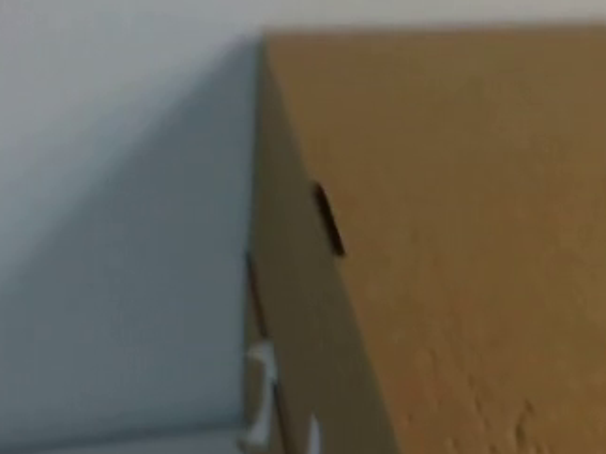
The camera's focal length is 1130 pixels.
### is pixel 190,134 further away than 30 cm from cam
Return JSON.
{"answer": true}

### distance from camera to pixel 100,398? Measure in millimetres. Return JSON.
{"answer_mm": 701}

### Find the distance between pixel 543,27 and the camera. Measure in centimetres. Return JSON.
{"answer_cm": 59.6}

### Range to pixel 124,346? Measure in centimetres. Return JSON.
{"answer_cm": 67.8}

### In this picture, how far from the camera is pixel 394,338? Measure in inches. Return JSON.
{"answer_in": 15.1}

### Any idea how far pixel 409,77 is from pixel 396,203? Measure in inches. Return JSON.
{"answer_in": 4.4}

